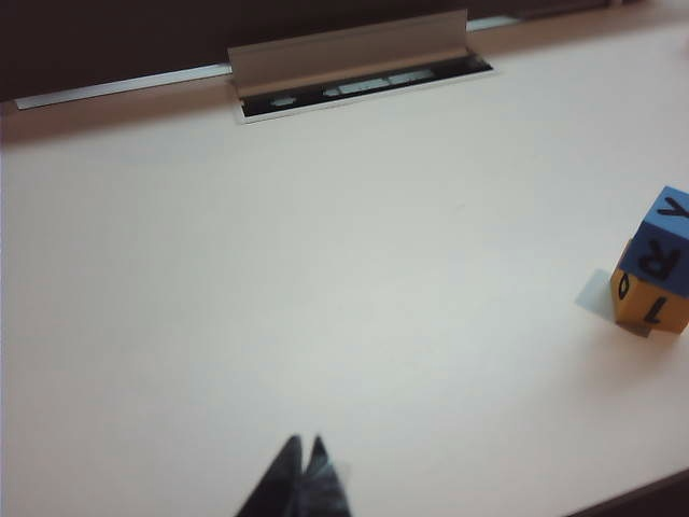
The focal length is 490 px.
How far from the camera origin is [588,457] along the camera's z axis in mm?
328

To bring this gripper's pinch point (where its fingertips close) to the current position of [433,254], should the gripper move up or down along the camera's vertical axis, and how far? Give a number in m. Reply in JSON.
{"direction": "up", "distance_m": 0.043}

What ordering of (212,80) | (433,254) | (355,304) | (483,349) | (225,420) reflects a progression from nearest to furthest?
(225,420), (483,349), (355,304), (433,254), (212,80)

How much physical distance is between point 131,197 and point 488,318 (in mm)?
406

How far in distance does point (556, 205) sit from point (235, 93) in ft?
1.56

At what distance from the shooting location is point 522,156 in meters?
0.58

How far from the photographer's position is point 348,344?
15.73 inches

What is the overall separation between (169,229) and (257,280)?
12.7 cm

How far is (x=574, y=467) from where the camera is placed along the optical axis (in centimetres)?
32.4

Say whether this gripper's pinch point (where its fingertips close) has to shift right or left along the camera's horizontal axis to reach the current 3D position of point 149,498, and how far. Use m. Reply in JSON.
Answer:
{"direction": "left", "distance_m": 0.124}

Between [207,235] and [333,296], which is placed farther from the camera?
[207,235]

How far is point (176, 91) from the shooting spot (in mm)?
730

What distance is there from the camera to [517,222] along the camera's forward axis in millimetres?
496

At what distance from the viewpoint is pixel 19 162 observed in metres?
0.61

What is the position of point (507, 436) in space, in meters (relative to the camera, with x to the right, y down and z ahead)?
(0.107, 0.123, 0.340)

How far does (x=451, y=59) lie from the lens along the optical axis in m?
0.77

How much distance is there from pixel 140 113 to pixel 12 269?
0.988ft

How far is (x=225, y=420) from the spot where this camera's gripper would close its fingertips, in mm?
286

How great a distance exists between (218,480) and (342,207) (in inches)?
11.58

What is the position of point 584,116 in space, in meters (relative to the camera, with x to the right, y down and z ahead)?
(0.297, -0.184, 0.633)

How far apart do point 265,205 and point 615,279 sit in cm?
34.8

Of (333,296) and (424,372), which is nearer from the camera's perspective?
(424,372)

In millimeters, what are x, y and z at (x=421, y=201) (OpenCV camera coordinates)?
(73, -62, 526)

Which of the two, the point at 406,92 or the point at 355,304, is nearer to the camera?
the point at 355,304

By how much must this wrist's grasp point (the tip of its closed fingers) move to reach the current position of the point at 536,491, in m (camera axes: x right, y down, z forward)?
(0.126, 0.110, 0.219)

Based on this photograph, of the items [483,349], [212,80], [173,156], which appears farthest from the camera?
[212,80]

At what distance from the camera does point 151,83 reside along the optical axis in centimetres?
74.7
